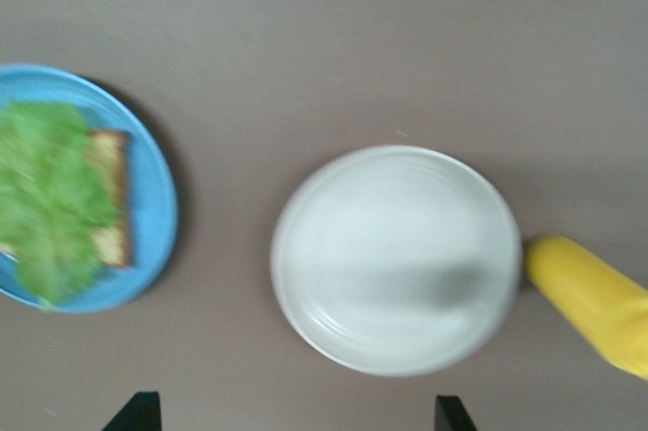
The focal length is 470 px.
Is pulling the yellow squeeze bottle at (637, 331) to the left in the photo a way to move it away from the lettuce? No
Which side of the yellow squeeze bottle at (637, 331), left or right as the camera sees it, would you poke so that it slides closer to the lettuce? Right
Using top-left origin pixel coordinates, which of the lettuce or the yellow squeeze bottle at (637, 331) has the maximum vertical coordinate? The yellow squeeze bottle
